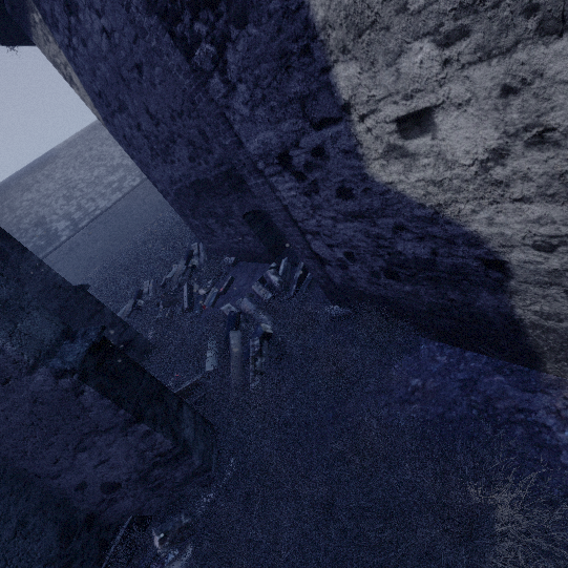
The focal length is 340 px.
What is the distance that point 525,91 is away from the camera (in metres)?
1.57

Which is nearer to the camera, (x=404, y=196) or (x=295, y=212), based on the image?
(x=404, y=196)

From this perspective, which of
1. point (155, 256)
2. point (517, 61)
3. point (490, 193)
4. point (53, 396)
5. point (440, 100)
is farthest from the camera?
point (155, 256)

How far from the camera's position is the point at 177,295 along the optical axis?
8.58 m

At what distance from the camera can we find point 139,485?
3.58 metres

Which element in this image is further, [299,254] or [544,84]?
[299,254]

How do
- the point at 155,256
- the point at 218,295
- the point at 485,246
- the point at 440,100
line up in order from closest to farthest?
the point at 440,100, the point at 485,246, the point at 218,295, the point at 155,256

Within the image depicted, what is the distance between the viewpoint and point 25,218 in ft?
80.1

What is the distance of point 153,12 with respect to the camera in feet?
9.22

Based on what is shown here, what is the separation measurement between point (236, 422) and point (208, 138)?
13.8 ft

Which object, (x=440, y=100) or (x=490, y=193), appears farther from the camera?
(x=490, y=193)

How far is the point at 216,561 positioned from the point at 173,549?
0.57 m

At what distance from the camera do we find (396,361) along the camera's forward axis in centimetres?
366

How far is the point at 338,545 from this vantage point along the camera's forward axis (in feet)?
8.43

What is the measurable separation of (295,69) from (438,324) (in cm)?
271

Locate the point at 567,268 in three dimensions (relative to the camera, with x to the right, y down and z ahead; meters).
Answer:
(1.71, -0.10, 2.11)

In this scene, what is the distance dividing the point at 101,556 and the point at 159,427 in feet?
5.16

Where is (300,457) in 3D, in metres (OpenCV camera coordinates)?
(0.14, 1.57, 3.15)

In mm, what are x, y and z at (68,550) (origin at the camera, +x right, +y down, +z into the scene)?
(-2131, 2621, 3358)

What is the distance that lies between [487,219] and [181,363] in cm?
513

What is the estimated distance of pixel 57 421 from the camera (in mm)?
3033

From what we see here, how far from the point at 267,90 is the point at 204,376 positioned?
3845mm

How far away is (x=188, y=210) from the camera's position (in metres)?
8.51
